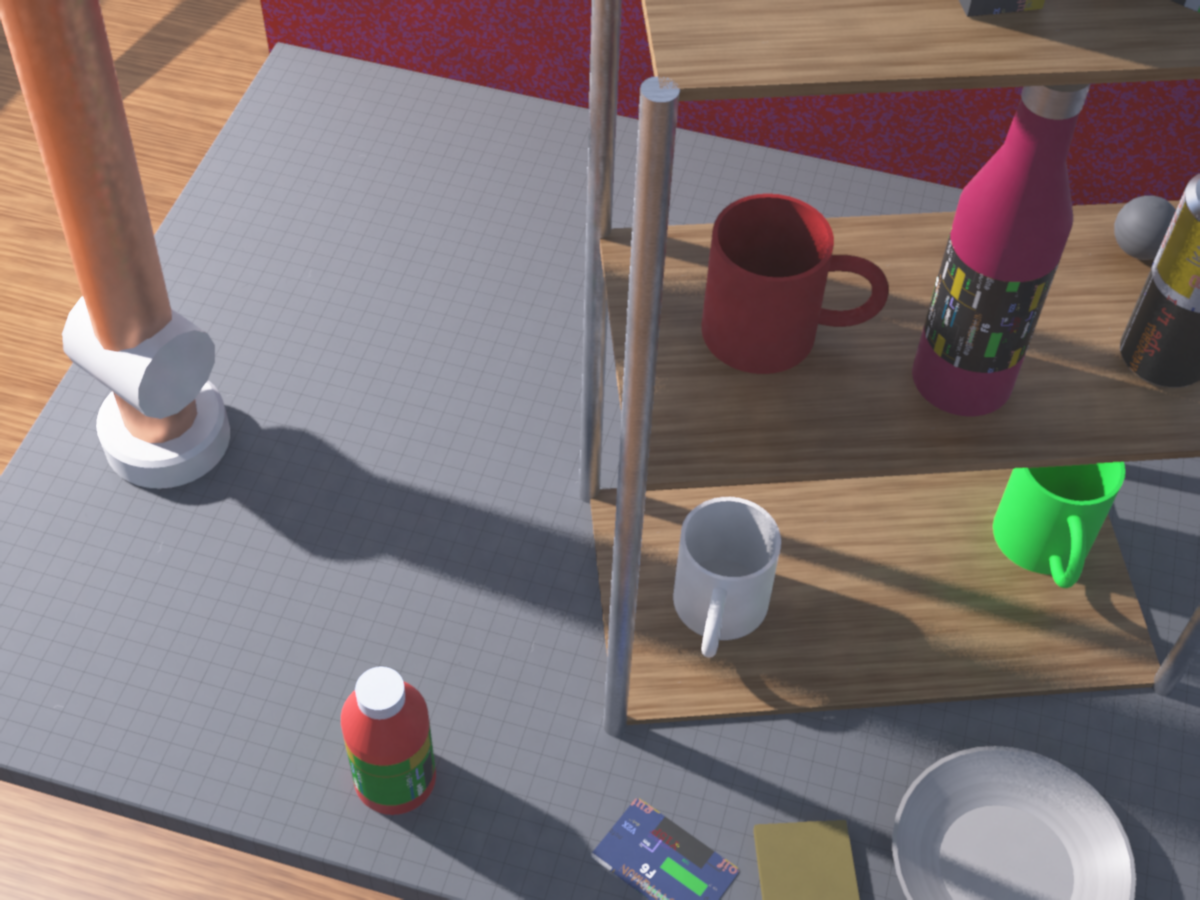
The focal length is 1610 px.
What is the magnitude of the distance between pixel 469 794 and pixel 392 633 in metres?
0.141

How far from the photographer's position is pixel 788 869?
3.515 feet

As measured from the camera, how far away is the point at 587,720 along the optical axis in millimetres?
1144

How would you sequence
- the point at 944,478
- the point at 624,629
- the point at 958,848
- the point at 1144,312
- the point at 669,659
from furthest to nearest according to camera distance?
the point at 944,478 > the point at 669,659 > the point at 958,848 > the point at 624,629 > the point at 1144,312

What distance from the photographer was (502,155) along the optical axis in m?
1.488

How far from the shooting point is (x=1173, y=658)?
1132mm

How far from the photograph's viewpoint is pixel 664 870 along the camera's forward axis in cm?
107.7

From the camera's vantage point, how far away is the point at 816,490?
1261 mm

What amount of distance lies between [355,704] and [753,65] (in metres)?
0.520

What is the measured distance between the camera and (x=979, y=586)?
121.1cm

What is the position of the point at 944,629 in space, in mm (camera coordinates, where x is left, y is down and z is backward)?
(-254, 132, -1188)

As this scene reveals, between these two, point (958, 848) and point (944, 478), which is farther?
point (944, 478)

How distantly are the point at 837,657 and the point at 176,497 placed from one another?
51.9cm

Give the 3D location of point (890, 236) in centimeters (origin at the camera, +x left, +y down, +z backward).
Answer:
(-18.5, -13.6, -103.0)

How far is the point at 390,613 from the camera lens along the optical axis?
119.2cm

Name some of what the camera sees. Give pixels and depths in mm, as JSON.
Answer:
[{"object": "mug", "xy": [772, 307], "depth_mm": 911}]

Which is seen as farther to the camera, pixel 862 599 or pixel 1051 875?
pixel 862 599

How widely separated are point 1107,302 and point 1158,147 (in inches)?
17.58
